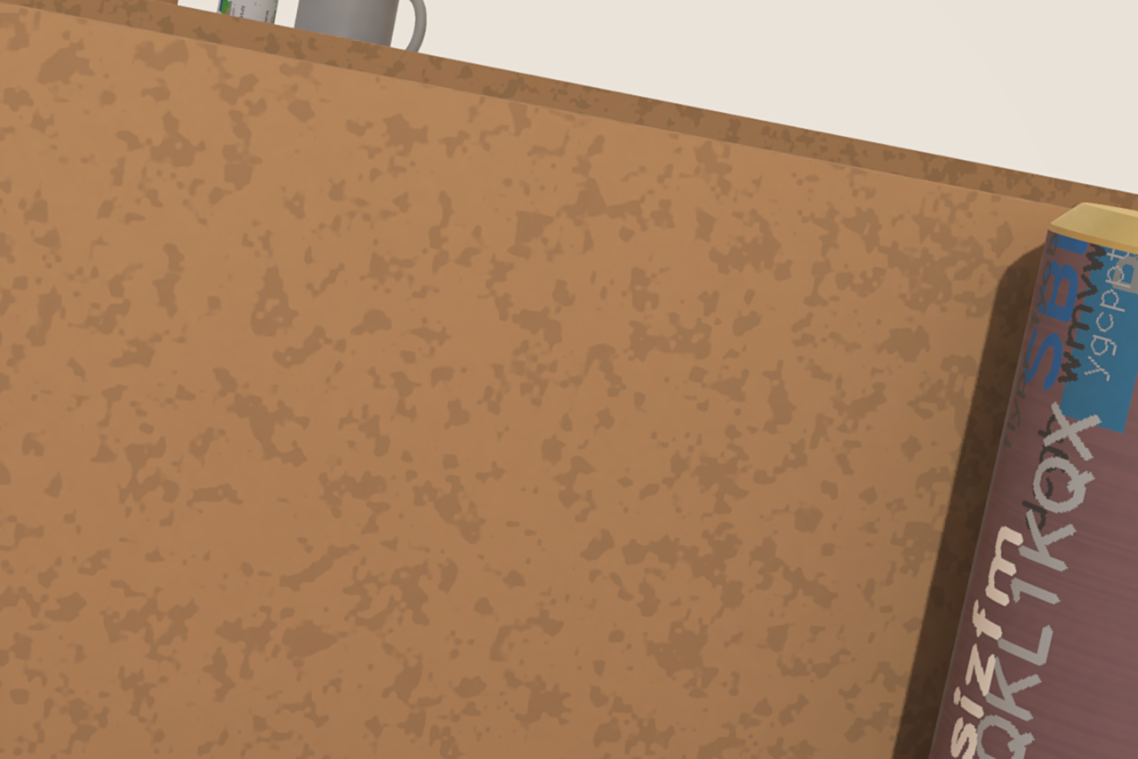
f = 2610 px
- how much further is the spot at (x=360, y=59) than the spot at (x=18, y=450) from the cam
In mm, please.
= 260
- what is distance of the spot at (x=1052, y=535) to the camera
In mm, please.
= 378
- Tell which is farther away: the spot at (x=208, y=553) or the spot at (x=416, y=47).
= spot at (x=416, y=47)
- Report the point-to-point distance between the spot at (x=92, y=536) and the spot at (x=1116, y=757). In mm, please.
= 151
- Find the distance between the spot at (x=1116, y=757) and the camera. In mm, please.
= 371
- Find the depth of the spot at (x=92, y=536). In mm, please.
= 381
